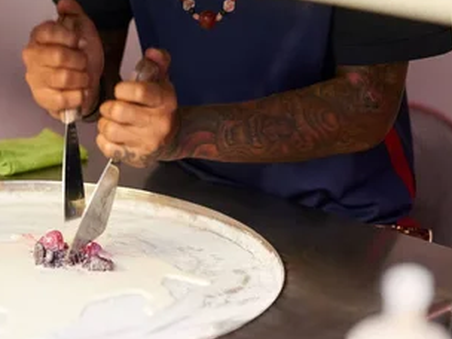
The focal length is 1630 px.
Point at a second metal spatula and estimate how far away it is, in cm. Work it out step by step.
Location: (72, 155)
Endpoints: (67, 15), (73, 219)
Span in the image = √((73 - 67)² + (219 - 15)²) = 204 px
Actual span ≈ 20.4 cm
Distance = focal length × actual span / span in the image = 1630 × 20.4 / 204 = 163.0 cm
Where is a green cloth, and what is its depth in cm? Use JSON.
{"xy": [17, 155], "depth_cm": 179.7}
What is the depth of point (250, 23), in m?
1.854
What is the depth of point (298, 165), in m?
1.816
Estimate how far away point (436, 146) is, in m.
2.080
